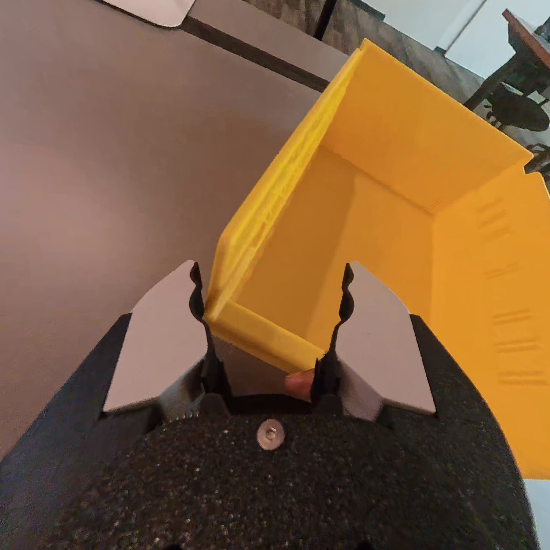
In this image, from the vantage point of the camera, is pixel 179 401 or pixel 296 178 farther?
pixel 296 178

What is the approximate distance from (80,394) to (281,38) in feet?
1.835

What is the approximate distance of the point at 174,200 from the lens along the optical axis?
0.200 meters

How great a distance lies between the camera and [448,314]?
22.3 centimetres

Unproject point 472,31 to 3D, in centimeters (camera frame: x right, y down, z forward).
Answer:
(280.5, -345.6, 327.7)

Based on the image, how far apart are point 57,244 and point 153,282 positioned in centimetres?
6.6

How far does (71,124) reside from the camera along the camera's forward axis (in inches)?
7.78

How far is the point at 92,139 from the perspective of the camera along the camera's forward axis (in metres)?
0.198

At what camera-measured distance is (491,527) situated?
41mm

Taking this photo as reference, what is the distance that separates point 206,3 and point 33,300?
499 millimetres

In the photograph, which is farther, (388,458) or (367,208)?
(367,208)

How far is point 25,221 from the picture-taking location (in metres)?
0.156

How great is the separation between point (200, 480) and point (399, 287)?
245 millimetres

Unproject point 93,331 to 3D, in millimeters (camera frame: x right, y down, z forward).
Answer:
(-112, 35, 143)

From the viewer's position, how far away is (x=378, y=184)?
306mm

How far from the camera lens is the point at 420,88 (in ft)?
0.758

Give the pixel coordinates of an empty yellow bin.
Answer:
(267,214)

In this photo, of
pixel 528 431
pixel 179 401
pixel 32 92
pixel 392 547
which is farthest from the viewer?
pixel 32 92
